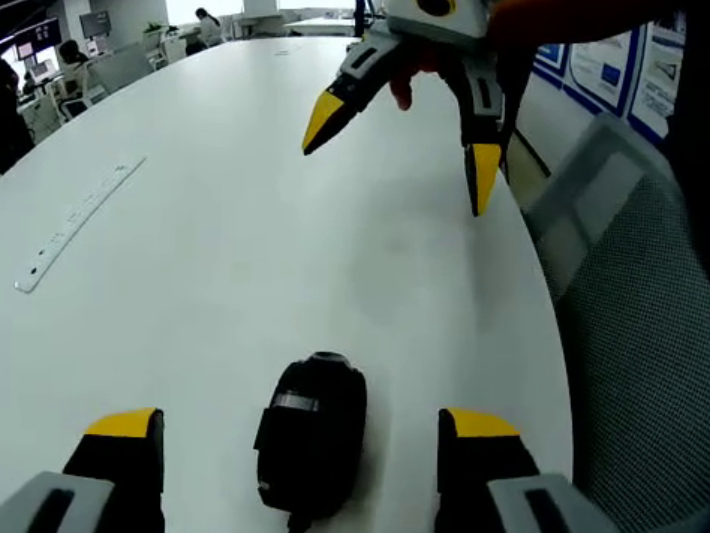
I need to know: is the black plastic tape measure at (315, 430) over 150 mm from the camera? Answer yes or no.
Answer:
no
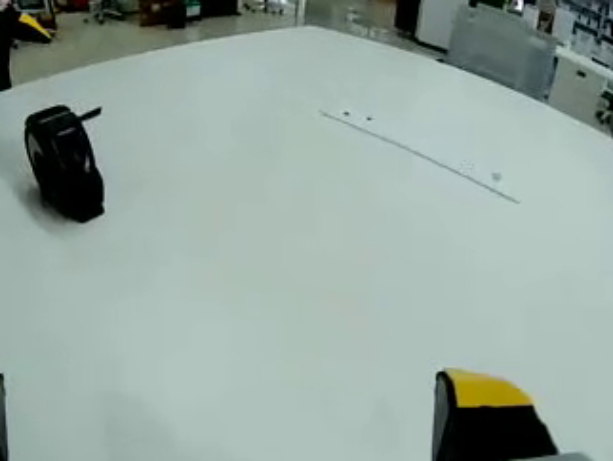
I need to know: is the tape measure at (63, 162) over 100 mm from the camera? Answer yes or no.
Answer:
yes
